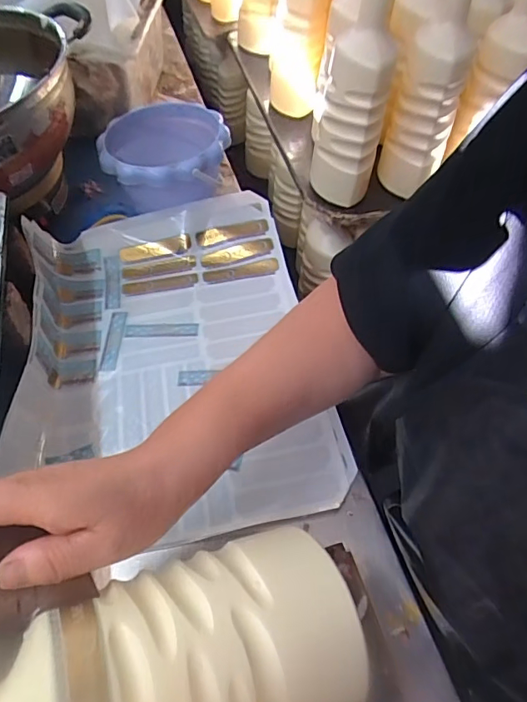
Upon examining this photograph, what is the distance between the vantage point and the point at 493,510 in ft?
0.878

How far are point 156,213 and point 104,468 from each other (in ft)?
1.361

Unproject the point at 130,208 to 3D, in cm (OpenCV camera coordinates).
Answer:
(-18.5, -19.7, 66.8)

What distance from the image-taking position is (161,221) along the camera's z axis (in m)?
0.611

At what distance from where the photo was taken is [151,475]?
27.9cm

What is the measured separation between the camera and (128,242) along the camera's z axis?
605 millimetres

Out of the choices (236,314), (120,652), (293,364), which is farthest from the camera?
(236,314)

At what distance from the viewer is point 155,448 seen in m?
0.301

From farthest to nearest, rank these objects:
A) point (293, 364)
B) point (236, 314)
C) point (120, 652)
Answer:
1. point (236, 314)
2. point (293, 364)
3. point (120, 652)

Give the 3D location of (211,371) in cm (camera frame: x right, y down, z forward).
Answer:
(-5.6, 2.2, 51.1)

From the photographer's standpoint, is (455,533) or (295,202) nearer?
(455,533)

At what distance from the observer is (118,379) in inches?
20.22

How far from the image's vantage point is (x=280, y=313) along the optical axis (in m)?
0.558

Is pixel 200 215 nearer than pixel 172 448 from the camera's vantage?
No

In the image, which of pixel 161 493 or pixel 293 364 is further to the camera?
pixel 293 364

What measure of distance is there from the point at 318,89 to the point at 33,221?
1.425 ft

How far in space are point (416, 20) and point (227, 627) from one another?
2.244ft

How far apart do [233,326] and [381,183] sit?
1.010 feet

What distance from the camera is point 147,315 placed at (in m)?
0.568

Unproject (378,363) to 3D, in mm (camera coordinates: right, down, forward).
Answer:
(91, 10, 389)

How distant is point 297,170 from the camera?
68.7 centimetres

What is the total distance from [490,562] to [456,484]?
0.045 meters

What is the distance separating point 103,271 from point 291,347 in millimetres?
343
